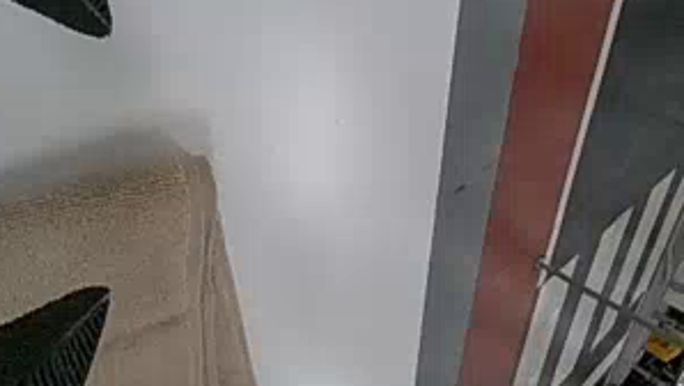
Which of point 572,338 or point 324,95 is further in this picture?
point 572,338

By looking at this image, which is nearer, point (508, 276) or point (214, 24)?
point (214, 24)

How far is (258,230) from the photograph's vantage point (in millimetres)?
362

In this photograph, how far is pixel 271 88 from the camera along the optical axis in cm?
31.5

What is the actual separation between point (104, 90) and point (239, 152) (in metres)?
0.10

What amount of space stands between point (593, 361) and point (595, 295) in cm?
346.0

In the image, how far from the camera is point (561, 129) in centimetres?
276.2

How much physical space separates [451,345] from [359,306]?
2.64 meters

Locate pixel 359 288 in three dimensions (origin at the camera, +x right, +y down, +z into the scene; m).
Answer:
(0.016, 0.092, 0.490)

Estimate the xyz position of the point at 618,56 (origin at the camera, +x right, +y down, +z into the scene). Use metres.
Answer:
(1.572, -0.782, 2.884)

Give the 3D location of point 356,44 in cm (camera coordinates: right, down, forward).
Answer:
(1.0, -10.5, 34.9)

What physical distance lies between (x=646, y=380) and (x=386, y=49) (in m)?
8.94

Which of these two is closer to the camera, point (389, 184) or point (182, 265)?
point (182, 265)

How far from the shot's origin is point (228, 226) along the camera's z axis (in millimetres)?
341

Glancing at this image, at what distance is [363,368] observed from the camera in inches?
22.44

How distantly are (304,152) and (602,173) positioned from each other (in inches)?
144.29

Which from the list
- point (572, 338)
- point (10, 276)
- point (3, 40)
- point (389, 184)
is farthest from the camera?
point (572, 338)

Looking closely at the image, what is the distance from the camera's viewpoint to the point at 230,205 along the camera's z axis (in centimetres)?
33.5

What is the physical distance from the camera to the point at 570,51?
2.44 m

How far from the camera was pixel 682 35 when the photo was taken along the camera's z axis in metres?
3.50

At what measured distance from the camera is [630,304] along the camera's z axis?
20.059ft

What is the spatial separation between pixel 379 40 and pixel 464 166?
1902mm

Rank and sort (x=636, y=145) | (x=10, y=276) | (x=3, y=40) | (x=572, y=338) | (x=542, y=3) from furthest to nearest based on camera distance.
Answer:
(x=572, y=338)
(x=636, y=145)
(x=542, y=3)
(x=10, y=276)
(x=3, y=40)
